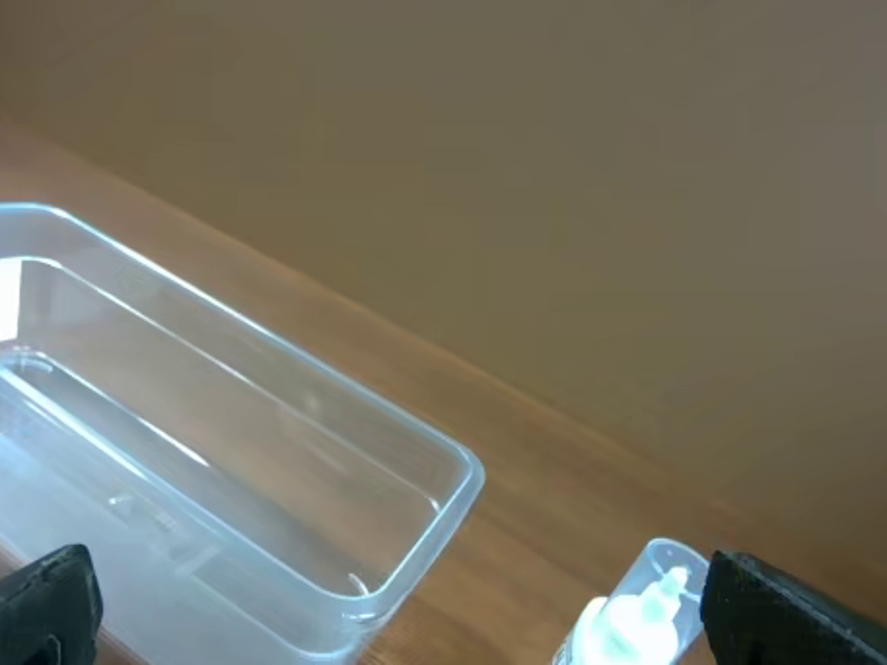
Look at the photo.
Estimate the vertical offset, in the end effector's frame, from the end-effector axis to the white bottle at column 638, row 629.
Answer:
110 millimeters down
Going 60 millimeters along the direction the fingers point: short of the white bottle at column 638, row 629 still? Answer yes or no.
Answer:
Yes
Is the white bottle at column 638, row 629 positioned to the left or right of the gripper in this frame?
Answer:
Right
